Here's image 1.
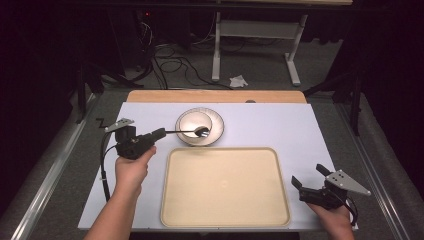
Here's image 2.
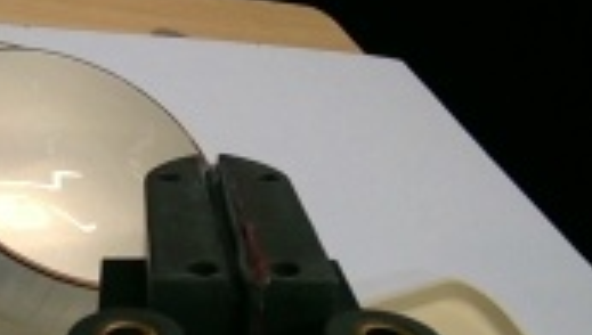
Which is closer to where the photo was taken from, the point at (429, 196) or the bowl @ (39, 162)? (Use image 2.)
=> The bowl @ (39, 162)
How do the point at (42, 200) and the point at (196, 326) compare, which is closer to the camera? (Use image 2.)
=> The point at (196, 326)
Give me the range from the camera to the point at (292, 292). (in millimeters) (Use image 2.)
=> About 79 millimeters
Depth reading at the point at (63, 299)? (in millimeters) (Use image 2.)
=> About 221 millimeters
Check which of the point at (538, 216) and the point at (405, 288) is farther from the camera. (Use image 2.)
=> The point at (538, 216)
